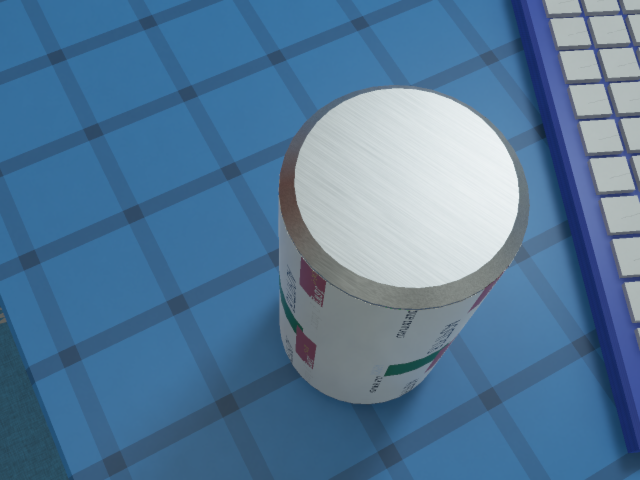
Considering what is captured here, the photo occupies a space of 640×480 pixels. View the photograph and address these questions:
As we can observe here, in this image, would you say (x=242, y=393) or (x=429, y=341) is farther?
(x=242, y=393)

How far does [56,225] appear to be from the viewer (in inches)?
12.38

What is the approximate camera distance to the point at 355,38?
36.2cm

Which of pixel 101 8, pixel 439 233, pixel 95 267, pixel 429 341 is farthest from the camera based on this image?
pixel 101 8

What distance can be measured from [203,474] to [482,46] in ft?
0.773

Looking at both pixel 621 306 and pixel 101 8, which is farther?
pixel 101 8

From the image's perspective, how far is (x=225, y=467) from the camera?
278 millimetres

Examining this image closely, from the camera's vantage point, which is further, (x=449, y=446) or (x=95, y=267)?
(x=95, y=267)

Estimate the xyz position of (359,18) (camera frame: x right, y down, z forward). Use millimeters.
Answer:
(19, -109, 367)

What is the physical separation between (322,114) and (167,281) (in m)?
0.134

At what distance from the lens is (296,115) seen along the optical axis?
0.342 metres

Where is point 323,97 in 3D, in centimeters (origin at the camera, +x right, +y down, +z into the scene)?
(0.2, -6.6, 34.7)

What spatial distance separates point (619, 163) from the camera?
320 mm

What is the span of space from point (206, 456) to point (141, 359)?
0.151ft

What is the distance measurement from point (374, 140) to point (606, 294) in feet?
0.496

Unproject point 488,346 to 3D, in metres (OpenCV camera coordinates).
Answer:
(0.068, 0.043, 0.302)

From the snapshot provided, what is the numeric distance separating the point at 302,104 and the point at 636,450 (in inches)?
7.92

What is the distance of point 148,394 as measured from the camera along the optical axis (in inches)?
11.31

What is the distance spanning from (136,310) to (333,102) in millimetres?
141

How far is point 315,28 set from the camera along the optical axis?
1.191 feet

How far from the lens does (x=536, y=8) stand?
35.7 centimetres

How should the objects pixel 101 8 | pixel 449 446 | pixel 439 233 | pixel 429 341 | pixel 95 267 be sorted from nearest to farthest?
pixel 439 233 → pixel 429 341 → pixel 449 446 → pixel 95 267 → pixel 101 8

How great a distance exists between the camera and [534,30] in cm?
35.1
